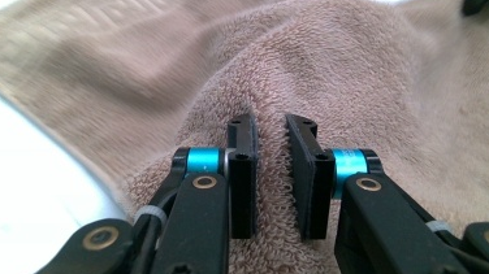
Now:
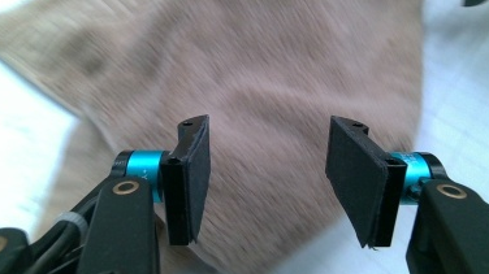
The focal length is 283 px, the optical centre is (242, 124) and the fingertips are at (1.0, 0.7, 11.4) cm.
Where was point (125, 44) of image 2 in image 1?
[109, 58]
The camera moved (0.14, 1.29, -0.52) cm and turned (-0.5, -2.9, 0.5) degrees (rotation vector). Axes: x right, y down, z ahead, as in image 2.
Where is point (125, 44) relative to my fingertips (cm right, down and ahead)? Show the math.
In image 1: (109, 58)
Lens distortion: small
Without the rotation = (109, 58) rotated by (0.5, 2.9, -0.5) degrees = (125, 58)
Shift in y = 58 − 44 = 14 px
Pixels from centre = 58 − 124 = -66 px
Depth = (focal length × move down − pixels from centre × move ahead) / shift = (283 × 1.29 − (-66) × (-0.52)) / 14 = (365.07 − 34.32) / 14 = 330.75 / 14 = 23.6 cm
Right of the camera = (x − centre x) × depth / focal length = (125 − 242) × 23.6 / 283 = -9.8 cm
Down from the camera = (y − centre y) × depth / focal length = (44 − 124) × 23.6 / 283 = -6.7 cm
From the fingertips = (right, down, depth) − fingertips = (-9.8, -6.7, 23.6) − (1.0, 0.7, 11.4) = (-10.8, -7.4, 12.2) cm
Is that point where the fingertips would close? no
